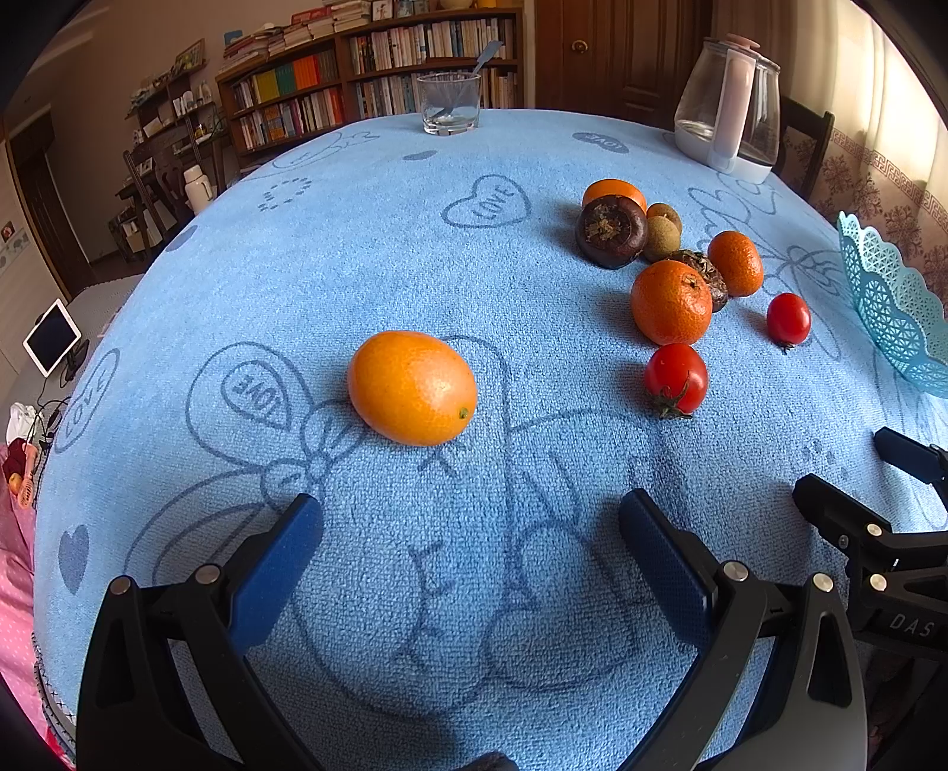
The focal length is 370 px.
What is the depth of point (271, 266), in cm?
19.5
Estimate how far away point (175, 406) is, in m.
0.133
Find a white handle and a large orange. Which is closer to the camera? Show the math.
White handle: pixel (722, 148), depth ≈ 26.9 cm
Large orange: pixel (413, 386), depth ≈ 10.6 cm
Comparison: 10.6 < 26.9
Answer: large orange
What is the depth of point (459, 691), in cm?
7.6
